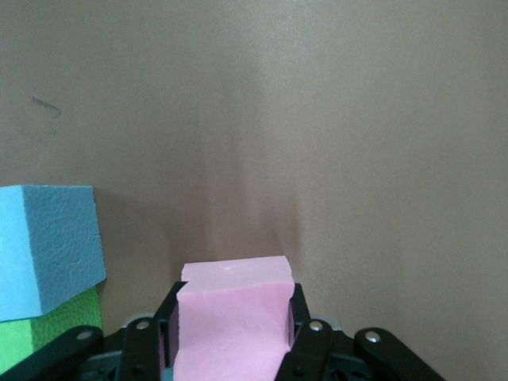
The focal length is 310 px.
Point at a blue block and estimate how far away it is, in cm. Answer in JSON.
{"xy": [48, 246], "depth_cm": 14.6}
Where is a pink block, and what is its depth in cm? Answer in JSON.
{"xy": [232, 275], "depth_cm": 15.4}
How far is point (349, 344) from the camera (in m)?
0.112
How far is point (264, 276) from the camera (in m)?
0.150
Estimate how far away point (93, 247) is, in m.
0.183
